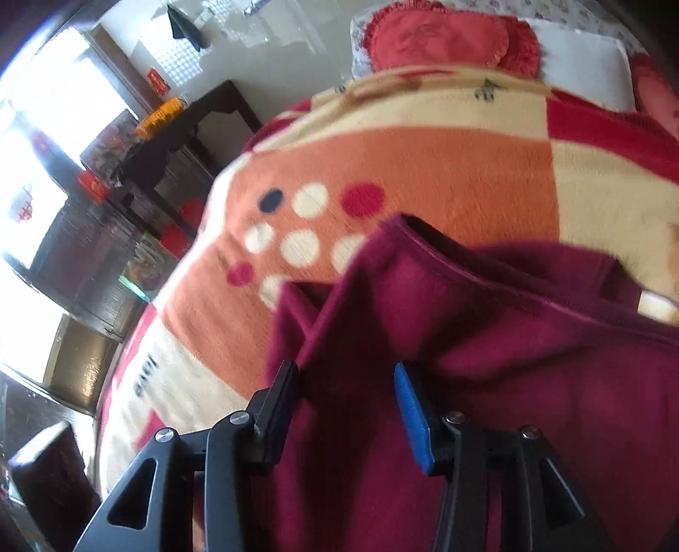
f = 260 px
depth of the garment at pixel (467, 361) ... 10.1 cm.
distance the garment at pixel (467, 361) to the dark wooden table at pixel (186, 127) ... 155.7 cm.
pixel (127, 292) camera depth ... 159.3 cm.
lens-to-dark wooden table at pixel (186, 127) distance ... 97.8 cm.
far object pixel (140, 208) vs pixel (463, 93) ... Pixel (140, 208).
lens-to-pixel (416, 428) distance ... 7.7 cm.
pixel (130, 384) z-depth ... 22.2 cm.
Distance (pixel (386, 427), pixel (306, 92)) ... 148.1 cm.
